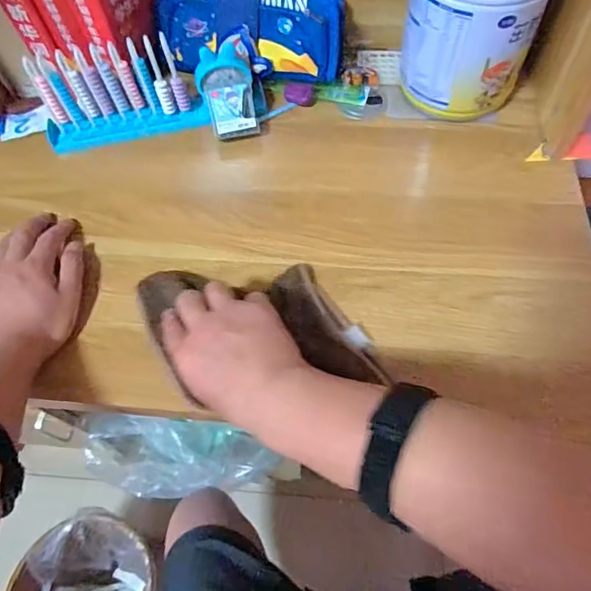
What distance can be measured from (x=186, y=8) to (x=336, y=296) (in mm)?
379

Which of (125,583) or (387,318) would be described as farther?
(125,583)

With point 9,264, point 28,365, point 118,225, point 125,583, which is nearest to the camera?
point 28,365

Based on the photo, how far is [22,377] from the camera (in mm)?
373

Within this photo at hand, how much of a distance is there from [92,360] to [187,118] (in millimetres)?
292

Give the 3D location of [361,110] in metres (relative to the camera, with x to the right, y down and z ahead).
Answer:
(0.078, -0.217, 0.537)

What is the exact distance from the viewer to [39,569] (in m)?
0.802

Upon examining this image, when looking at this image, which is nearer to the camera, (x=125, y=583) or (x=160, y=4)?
(x=160, y=4)

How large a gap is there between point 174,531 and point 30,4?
2.174 feet

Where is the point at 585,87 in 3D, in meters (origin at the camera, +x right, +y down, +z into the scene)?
(0.267, -0.191, 0.410)

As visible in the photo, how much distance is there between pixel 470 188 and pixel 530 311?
0.150 m

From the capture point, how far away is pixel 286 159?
51.0 cm

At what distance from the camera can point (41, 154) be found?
54.4 centimetres

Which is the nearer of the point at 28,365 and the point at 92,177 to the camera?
the point at 28,365

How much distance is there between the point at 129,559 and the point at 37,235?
0.620m

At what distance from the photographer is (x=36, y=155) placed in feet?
1.781

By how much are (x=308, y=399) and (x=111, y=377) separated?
0.630ft

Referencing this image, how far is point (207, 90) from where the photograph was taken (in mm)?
513

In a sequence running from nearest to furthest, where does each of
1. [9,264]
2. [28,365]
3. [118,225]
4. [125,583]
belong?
1. [28,365]
2. [9,264]
3. [118,225]
4. [125,583]

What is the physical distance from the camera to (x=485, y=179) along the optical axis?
0.481 metres

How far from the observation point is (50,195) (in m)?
0.512

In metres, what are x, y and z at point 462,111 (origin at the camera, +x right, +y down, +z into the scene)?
(0.186, -0.204, 0.504)

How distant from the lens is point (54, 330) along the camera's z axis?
403mm
